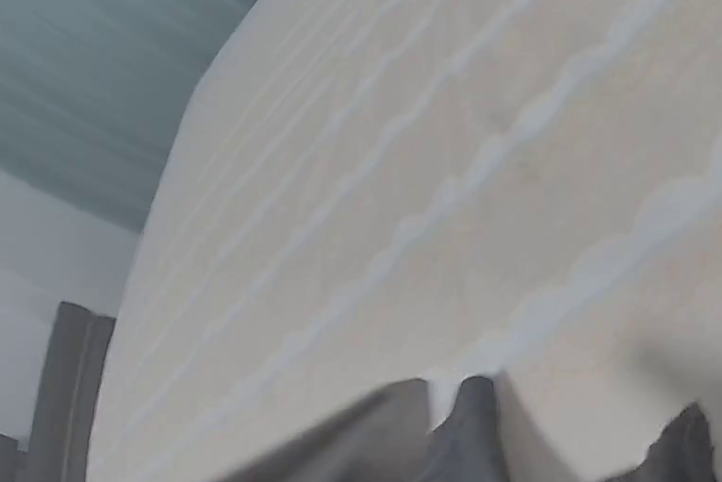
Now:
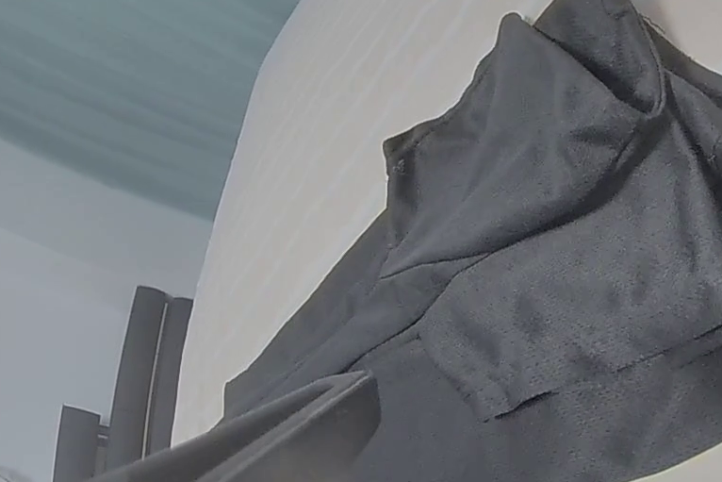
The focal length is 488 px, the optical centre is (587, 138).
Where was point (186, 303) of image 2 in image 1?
[108, 323]
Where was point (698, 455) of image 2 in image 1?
out of view
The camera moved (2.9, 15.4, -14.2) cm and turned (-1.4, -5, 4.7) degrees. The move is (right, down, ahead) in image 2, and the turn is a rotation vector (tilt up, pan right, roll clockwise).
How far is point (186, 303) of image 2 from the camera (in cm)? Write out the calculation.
Same point in image 1: (108, 323)
Lens distortion: too large to triangulate
Estimated depth: about 183.4 cm
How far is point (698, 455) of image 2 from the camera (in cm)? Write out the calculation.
Same point in image 1: out of view, so can't triangulate
Estimated depth: about 12.8 cm
